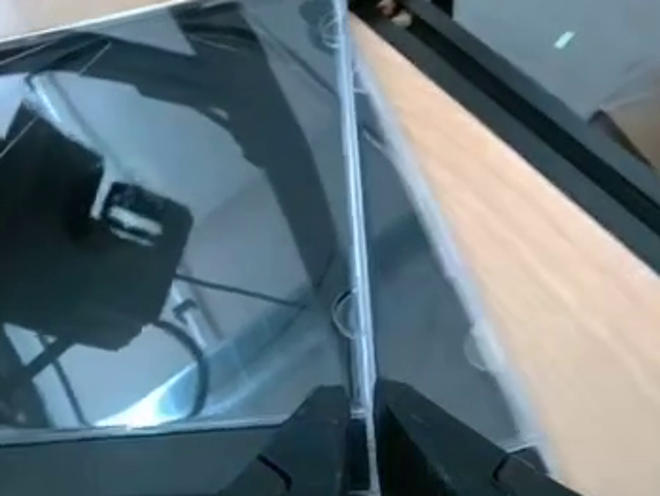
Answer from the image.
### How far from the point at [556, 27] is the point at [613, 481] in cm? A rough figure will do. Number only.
132

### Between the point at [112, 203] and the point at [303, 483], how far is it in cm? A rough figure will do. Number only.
12

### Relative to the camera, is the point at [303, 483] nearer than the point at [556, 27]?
yes

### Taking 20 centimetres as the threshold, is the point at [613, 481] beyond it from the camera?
no

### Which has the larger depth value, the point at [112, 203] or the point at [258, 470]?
point at [112, 203]

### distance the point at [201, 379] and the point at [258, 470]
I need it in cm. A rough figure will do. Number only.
7

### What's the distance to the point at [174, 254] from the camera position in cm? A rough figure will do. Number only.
15

